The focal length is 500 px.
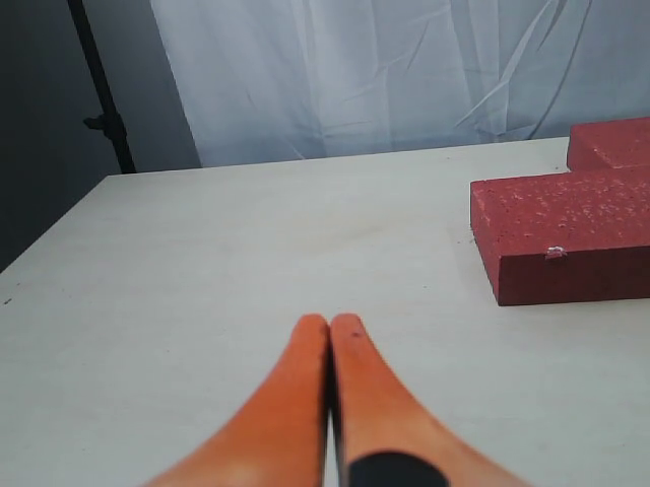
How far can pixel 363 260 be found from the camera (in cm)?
47.1

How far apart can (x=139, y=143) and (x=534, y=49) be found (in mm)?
573

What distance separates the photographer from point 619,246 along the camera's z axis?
35.9 cm

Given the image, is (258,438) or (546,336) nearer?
(258,438)

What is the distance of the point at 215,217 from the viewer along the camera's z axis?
1.913 ft

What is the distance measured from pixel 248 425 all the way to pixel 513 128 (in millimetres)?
702

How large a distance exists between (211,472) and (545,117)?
72.4 centimetres

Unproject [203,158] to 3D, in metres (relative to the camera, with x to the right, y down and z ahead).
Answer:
(-0.184, -0.095, 0.767)

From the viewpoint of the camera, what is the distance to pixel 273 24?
0.660 m

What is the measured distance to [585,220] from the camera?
39.0 centimetres

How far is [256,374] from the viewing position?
0.364 metres

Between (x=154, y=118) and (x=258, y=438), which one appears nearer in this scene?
(x=258, y=438)

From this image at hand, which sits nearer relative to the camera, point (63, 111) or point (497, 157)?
point (497, 157)

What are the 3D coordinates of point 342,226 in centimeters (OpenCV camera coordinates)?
(2.0, 0.7, 52.9)

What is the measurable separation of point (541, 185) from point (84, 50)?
59.9 cm

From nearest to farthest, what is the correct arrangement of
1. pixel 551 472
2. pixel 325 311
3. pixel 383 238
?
pixel 551 472 → pixel 325 311 → pixel 383 238

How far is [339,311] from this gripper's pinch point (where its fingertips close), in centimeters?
29.6

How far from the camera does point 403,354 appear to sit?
14.27 inches

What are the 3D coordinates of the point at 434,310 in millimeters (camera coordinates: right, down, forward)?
(88, 72, 398)

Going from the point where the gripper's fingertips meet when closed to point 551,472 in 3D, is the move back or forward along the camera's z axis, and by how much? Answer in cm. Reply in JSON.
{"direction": "forward", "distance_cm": 15.6}

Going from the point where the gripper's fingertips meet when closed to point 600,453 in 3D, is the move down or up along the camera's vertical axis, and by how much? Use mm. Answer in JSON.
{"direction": "down", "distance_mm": 98}

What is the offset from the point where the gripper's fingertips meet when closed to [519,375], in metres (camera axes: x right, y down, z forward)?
(0.128, 0.071, 0.215)

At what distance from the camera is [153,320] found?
17.10 inches

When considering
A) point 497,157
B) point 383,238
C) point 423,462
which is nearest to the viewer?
point 423,462

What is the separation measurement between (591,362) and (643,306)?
76 millimetres

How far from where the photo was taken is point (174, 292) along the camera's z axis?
0.465 metres

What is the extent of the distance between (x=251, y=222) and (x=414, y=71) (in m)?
0.307
